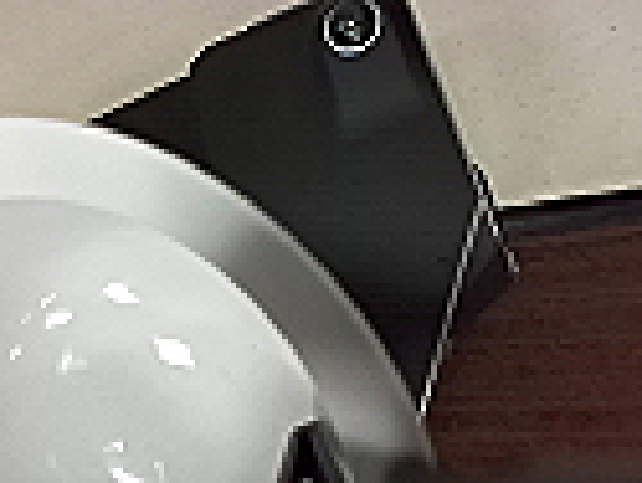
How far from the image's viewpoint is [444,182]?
15.48 inches

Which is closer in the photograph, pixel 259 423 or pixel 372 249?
pixel 259 423

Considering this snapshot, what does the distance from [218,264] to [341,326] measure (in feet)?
0.118

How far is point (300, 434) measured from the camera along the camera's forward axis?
4.62 inches

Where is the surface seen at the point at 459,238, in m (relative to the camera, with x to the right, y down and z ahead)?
(0.109, -0.002, 0.380)

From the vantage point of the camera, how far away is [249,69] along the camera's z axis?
45.5cm

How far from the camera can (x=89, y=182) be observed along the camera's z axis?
12.3 cm

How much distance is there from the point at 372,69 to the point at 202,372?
347 millimetres

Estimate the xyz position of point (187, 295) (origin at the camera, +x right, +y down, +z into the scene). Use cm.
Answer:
(-4.4, 1.8, 14.9)

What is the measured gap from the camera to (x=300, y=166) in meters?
0.428

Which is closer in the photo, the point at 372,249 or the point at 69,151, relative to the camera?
the point at 69,151

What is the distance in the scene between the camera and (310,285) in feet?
0.390

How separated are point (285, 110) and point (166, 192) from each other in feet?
1.110

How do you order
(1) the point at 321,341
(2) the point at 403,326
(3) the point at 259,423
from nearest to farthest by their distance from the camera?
(1) the point at 321,341, (3) the point at 259,423, (2) the point at 403,326

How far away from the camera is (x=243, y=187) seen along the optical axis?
17.29 inches

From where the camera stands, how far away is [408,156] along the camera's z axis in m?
0.405

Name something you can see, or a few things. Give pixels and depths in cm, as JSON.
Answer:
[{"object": "white bowl", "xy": [89, 321], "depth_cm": 15.6}]

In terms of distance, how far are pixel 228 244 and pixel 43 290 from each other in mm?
78
